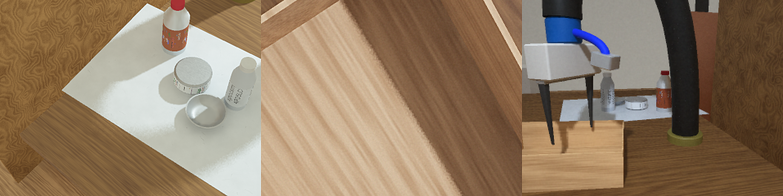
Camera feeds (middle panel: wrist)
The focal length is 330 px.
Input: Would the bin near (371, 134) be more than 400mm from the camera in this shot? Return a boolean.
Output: false
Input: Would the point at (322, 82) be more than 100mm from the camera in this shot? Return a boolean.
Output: true
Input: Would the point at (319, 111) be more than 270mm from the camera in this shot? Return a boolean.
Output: false
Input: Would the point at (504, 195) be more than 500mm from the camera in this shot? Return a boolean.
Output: false
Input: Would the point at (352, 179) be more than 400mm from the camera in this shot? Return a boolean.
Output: false
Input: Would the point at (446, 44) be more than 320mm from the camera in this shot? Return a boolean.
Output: false
